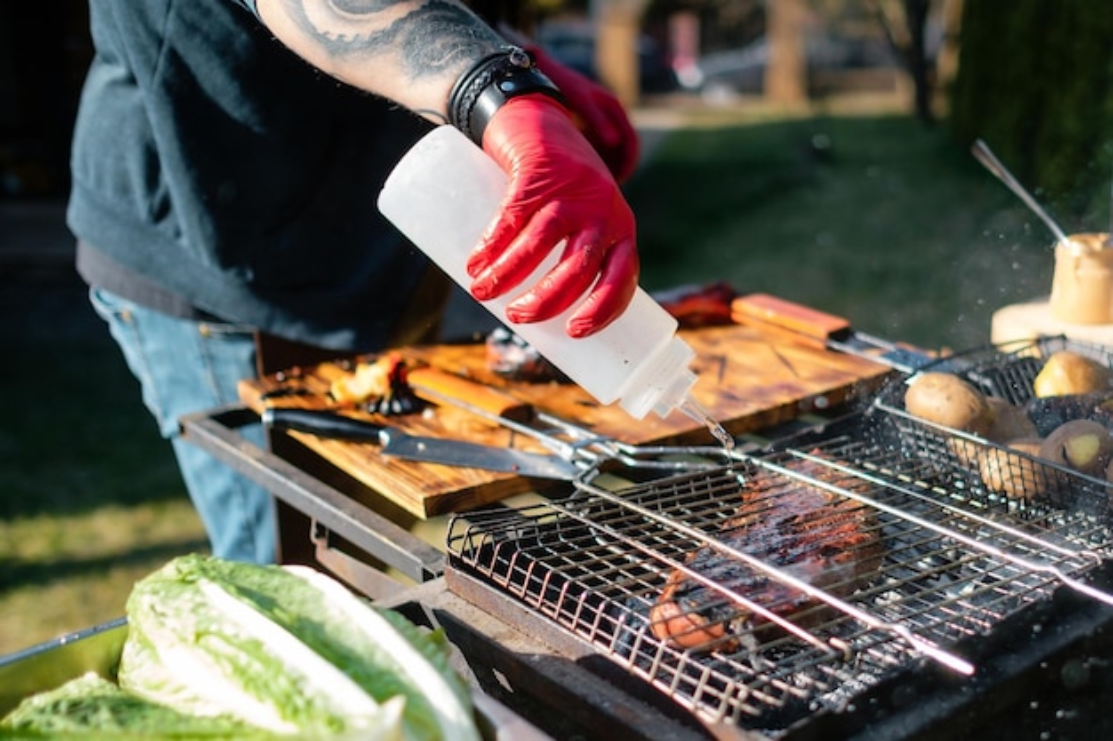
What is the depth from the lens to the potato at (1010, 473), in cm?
200.4
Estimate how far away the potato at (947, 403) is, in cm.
218.9
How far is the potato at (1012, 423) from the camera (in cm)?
221.7
